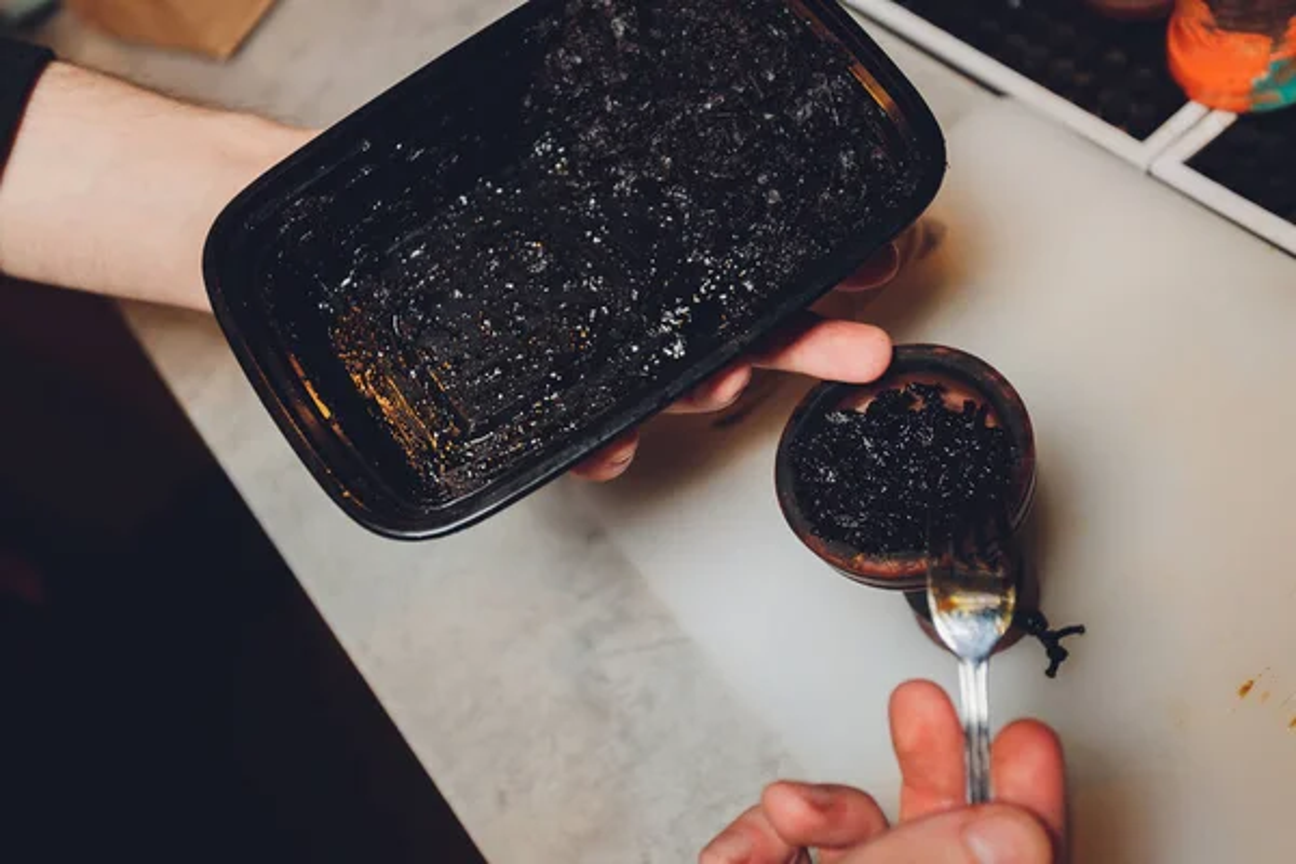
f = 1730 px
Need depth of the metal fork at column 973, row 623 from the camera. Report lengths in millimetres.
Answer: approximately 281 mm
